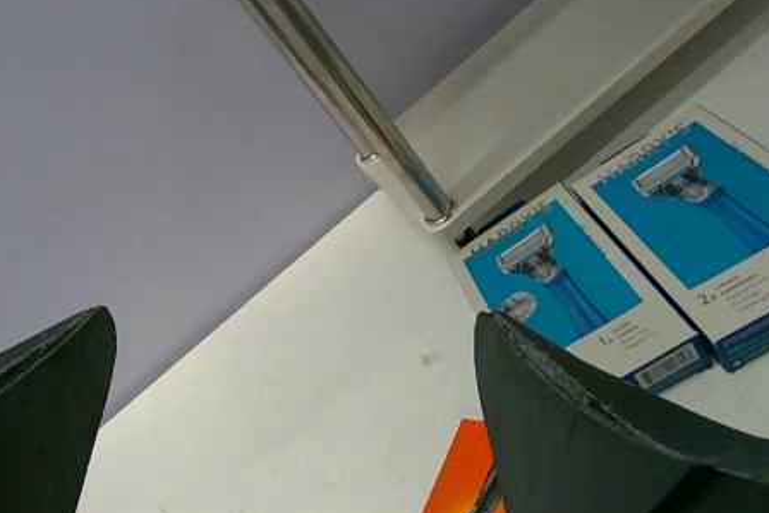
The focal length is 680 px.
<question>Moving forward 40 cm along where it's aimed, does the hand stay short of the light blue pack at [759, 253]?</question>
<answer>No</answer>
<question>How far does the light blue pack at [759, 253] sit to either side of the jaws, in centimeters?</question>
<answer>Looks like 27.0 cm to the right.</answer>
